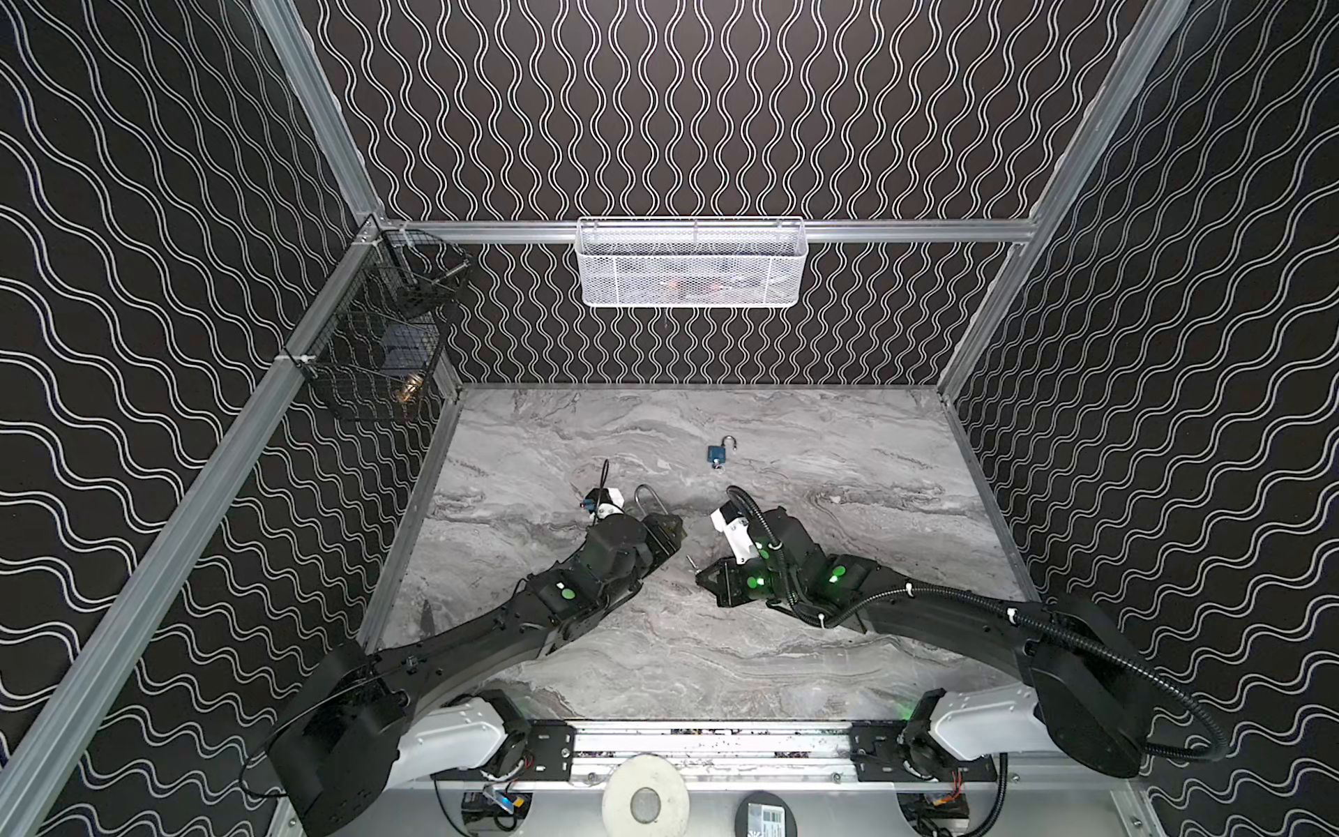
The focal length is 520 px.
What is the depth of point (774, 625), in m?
0.88
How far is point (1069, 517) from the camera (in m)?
0.87
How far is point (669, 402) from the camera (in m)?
1.21
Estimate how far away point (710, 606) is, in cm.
90.5
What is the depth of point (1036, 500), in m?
0.96
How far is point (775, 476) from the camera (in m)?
1.07
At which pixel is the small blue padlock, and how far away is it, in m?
(716, 455), 1.090 m
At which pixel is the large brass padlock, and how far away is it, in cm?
(635, 503), 105.7 cm
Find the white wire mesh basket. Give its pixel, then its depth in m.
(655, 265), 0.616 m
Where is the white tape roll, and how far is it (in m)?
(654, 772), 0.738 m
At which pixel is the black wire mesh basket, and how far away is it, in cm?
(377, 355), 93.6 cm
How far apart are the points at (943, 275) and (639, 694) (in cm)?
96.9
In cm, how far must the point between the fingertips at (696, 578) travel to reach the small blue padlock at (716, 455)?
33.5
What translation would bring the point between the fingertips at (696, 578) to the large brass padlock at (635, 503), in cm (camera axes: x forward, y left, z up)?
24.1, 11.3, 9.0
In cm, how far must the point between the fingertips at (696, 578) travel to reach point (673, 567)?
12.6
